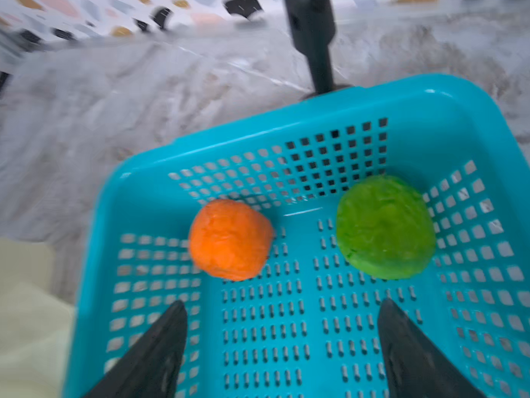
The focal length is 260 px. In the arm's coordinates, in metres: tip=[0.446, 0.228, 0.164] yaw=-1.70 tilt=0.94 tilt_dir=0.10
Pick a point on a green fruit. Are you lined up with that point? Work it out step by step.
Green fruit: pixel (385, 236)
Where the gripper would land, going straight down: (328, 302)
Error right in the image ≈ 0.048 m
Error up in the image ≈ 0.035 m
Image right, in the arm's axes = (cos(yaw), sin(yaw)) = (cos(-1.70), sin(-1.70)) = (-0.129, -0.992)
Image up, in the arm's axes = (-sin(yaw), cos(yaw)) = (0.992, -0.129)
Move = error right · image right + error up · image up = 0.048 · (-0.129, -0.992) + 0.035 · (0.992, -0.129) = (0.029, -0.052) m
Target = tip + move = (0.446, 0.228) + (0.029, -0.052) = (0.475, 0.176) m
Distance to move = √(0.029² + (-0.052)²) = 0.060 m
Lined up (within 0.02 m)? 0.060 ≥ 0.02, so no
